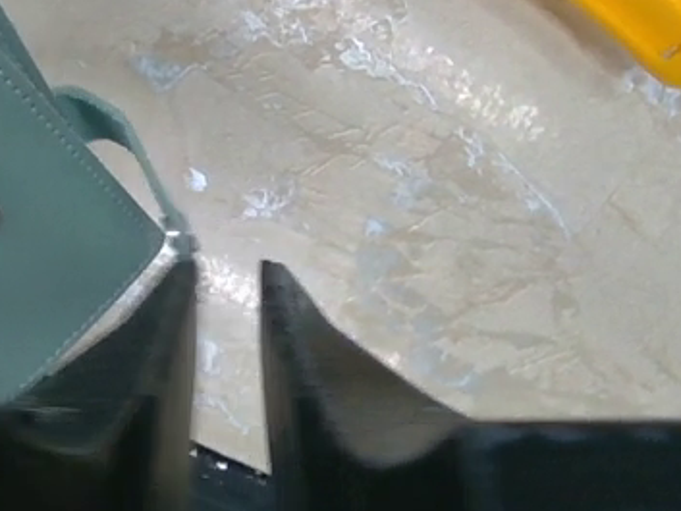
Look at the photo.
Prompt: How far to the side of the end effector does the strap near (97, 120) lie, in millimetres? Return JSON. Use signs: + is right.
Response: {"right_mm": -32}

